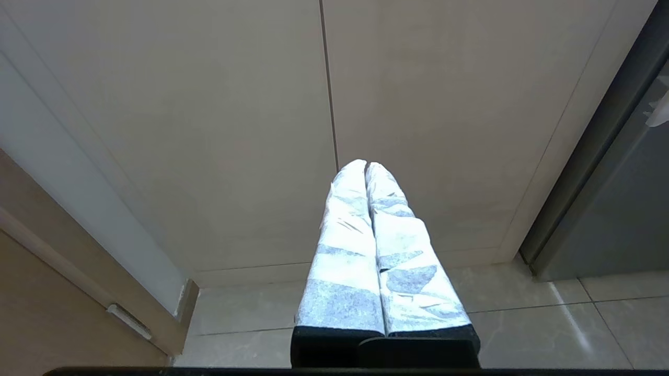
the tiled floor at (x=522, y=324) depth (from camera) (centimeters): 88.9
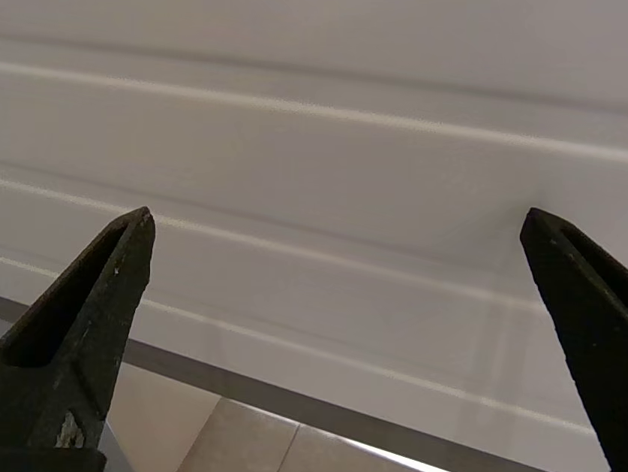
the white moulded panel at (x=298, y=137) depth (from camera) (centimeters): 14.2
